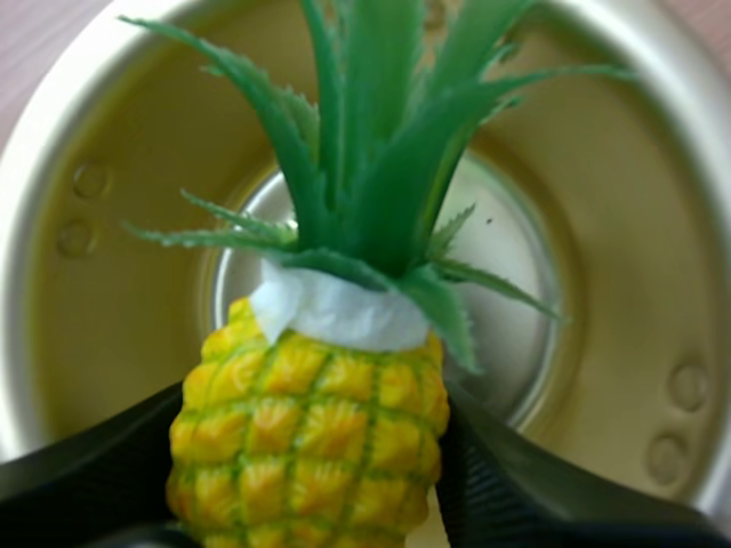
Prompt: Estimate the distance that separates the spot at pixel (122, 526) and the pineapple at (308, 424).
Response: 4.2cm

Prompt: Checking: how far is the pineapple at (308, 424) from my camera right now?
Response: 7.8cm

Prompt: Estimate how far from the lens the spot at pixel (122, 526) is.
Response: 8.2cm

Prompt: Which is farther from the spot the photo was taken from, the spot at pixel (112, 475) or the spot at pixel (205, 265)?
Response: The spot at pixel (205, 265)

